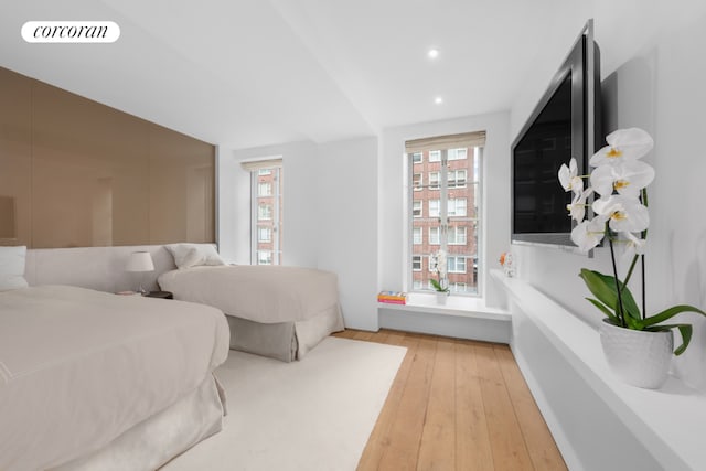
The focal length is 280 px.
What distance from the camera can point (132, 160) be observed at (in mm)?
3199

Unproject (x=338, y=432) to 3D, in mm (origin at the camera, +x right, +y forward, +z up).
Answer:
(-87, 1628, -1157)

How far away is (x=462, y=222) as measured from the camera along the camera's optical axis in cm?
346

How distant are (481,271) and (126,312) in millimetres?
3356

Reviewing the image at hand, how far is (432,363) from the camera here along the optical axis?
2539mm

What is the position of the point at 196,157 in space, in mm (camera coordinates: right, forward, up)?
(-2225, 3961, 1116)

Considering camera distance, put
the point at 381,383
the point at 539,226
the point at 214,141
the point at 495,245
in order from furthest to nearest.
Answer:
1. the point at 214,141
2. the point at 495,245
3. the point at 381,383
4. the point at 539,226

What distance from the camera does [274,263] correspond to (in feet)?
14.8

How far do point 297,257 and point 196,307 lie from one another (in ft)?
7.52

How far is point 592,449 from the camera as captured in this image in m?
1.16

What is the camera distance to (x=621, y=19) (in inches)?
41.3

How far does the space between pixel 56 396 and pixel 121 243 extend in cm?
267

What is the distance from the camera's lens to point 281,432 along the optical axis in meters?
1.62

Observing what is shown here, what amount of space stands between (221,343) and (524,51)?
9.63ft

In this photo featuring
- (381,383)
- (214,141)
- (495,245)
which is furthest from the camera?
(214,141)

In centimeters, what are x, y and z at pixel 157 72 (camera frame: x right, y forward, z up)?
(-165, 235, 138)

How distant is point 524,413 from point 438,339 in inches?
51.5

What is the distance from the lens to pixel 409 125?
11.4ft

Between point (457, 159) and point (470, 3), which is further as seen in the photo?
point (457, 159)

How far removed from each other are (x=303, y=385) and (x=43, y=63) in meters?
3.28

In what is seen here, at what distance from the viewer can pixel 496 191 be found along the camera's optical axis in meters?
3.07

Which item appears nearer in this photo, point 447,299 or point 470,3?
point 470,3

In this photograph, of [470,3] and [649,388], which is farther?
[470,3]
